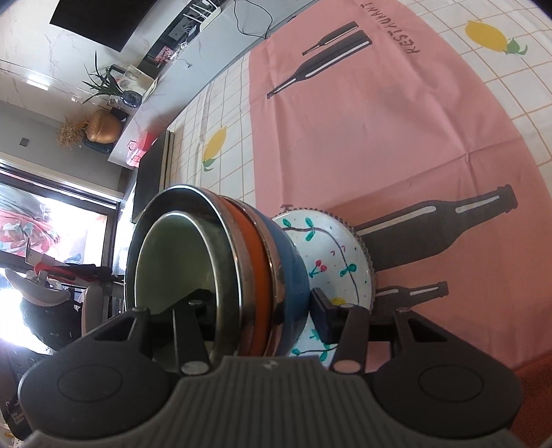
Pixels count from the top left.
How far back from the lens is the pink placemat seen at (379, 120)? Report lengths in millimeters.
229
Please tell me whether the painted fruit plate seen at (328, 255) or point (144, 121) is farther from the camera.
point (144, 121)
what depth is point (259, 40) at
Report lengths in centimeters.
131
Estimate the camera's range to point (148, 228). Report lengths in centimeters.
16
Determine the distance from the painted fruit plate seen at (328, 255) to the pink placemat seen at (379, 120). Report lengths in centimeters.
15
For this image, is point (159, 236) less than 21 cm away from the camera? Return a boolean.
True
